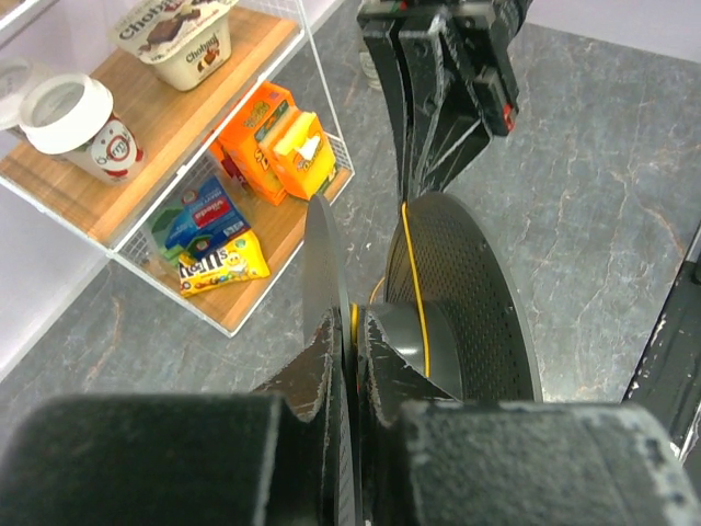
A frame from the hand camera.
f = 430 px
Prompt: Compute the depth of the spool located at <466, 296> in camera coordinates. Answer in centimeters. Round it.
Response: I'd say 19 centimeters.

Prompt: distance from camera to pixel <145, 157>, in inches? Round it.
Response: Somewhere near 16 inches.

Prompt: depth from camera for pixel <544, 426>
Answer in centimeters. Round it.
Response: The depth is 3 centimeters.

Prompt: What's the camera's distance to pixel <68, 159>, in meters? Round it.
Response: Depth: 0.35 meters.

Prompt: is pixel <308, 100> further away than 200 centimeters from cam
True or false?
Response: false

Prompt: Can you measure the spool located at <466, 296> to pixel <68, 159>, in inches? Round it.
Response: 13 inches

